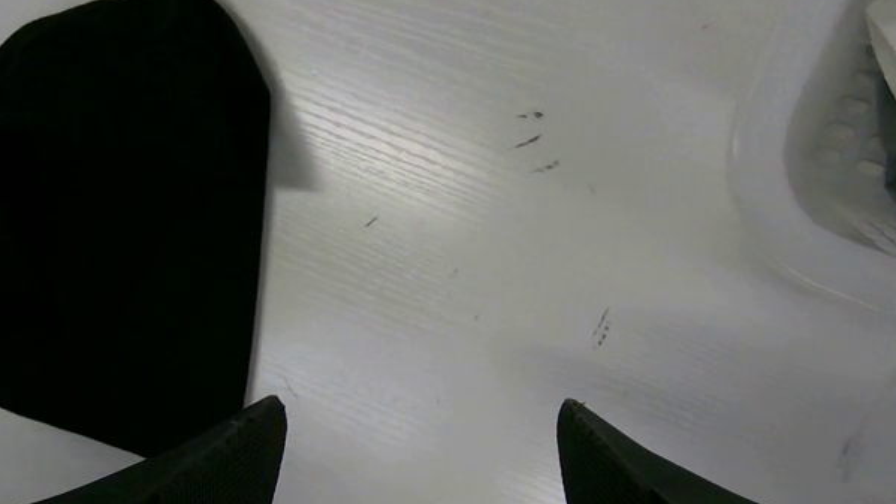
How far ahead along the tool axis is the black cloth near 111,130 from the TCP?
Around 7.5 in to go.

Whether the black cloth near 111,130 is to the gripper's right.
no

